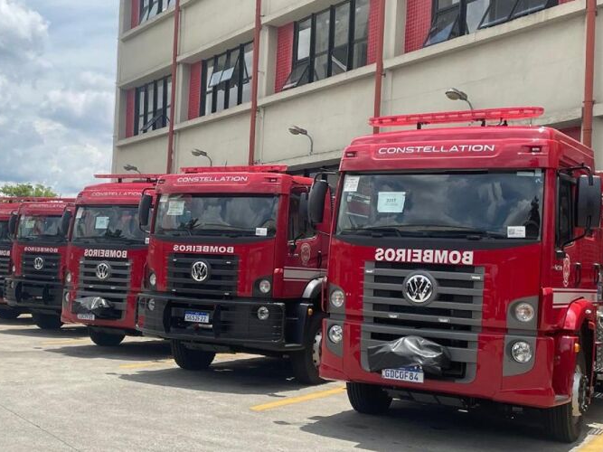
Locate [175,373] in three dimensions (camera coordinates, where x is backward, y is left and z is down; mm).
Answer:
(-11351, 1754, 2063)

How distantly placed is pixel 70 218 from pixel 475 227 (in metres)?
10.6

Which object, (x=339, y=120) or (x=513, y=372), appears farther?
(x=339, y=120)

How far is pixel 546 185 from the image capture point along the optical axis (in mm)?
7259

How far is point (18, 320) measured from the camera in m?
19.5

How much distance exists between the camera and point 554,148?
7338 millimetres

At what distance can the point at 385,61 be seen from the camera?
17403 mm

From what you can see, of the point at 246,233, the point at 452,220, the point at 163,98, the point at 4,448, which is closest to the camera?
the point at 4,448

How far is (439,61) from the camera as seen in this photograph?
16292 millimetres

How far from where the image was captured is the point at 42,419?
7.52m

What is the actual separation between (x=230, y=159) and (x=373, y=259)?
16.2 m

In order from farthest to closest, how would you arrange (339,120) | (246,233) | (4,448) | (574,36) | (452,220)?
(339,120) > (574,36) > (246,233) > (452,220) > (4,448)

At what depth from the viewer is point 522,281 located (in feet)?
23.2

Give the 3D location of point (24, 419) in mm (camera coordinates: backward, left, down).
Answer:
(-7522, 2566, 1790)

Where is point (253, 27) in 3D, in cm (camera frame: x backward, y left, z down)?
(-2248, 132, -548)

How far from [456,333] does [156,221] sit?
543 centimetres

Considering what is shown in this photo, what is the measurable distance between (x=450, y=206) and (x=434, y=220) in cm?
19

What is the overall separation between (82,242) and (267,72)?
961cm

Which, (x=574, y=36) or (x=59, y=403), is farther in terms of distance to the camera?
(x=574, y=36)

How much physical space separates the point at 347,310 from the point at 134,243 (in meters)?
6.47

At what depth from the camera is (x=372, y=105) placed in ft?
58.7

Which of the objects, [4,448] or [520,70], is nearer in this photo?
[4,448]

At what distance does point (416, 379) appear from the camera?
7316mm
